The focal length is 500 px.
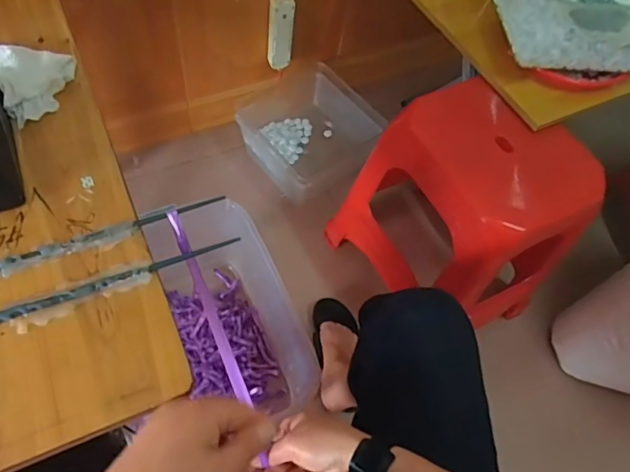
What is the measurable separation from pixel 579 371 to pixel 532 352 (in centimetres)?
11.2

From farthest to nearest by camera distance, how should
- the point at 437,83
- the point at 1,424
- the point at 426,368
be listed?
the point at 437,83, the point at 426,368, the point at 1,424

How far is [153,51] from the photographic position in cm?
114.0

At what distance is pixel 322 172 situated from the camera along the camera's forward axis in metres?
1.37

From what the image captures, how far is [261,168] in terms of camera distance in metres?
1.37

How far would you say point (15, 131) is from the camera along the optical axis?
19.11 inches

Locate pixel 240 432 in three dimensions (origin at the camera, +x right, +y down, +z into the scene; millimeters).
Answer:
(-53, 138, 348)

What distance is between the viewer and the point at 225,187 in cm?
138.8

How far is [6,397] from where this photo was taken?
36.9 cm

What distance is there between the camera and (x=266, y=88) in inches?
53.99

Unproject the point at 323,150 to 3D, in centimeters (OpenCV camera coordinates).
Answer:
(2.3, -24.4, 142.6)

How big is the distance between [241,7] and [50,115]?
30.27 inches

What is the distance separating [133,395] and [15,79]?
0.36 m

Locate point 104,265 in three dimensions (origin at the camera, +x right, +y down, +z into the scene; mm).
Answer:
(-188, 26, 433)

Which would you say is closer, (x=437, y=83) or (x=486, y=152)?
(x=486, y=152)

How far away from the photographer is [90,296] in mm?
416

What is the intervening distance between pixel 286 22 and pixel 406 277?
68.1 cm

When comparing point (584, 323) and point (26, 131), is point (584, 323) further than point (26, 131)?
Yes

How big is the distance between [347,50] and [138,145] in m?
0.65

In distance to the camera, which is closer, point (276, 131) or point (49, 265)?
point (49, 265)

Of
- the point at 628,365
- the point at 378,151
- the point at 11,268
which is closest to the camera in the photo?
the point at 11,268

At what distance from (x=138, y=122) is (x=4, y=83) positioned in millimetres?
788

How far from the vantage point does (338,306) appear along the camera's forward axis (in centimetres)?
120.0
